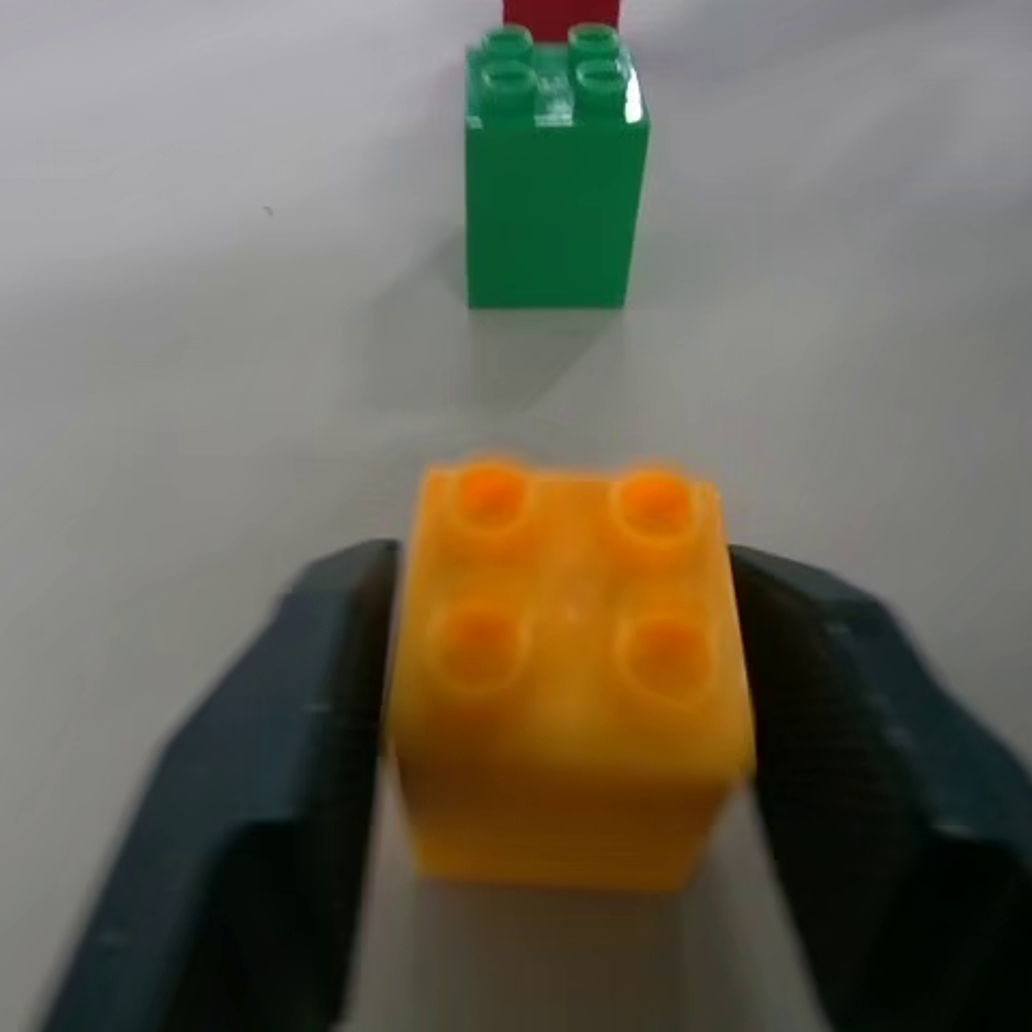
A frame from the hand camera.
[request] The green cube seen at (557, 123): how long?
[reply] 47 mm
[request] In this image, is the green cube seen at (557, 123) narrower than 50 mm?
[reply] Yes
